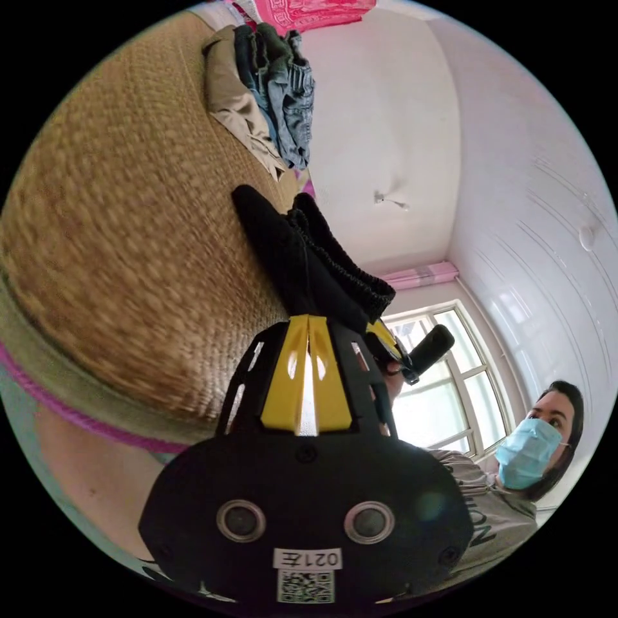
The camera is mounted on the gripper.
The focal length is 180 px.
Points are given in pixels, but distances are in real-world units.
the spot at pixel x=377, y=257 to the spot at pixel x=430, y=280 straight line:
1.21m
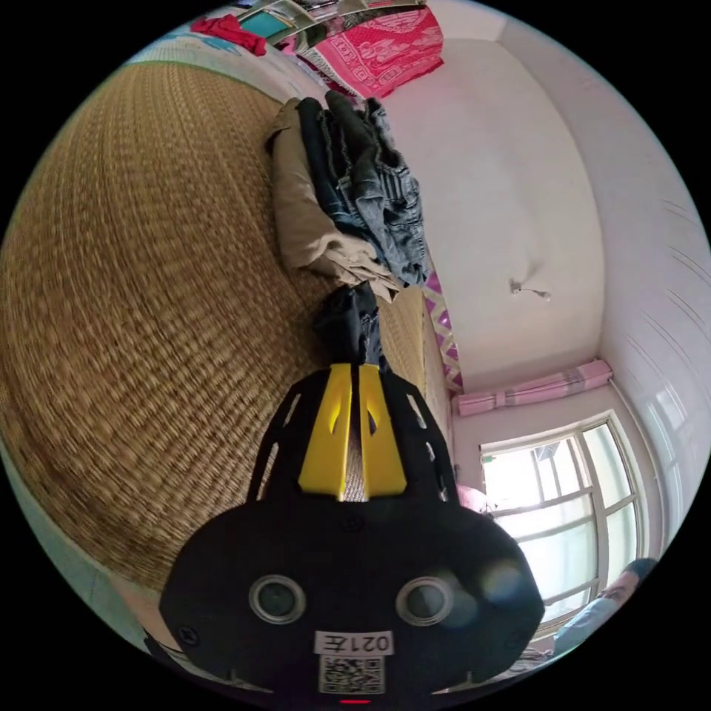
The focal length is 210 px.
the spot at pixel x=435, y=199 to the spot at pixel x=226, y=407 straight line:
2.75m
